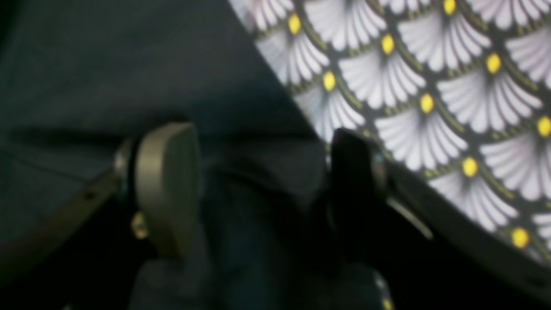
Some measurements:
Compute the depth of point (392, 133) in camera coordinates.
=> 12.7 centimeters
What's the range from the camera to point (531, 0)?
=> 12.9 centimeters
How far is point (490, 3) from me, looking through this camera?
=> 13.1 centimeters
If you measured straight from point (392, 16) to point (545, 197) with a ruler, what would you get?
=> 8.9 centimeters
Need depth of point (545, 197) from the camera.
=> 11.7 centimeters
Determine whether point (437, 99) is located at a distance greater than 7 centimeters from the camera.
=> yes
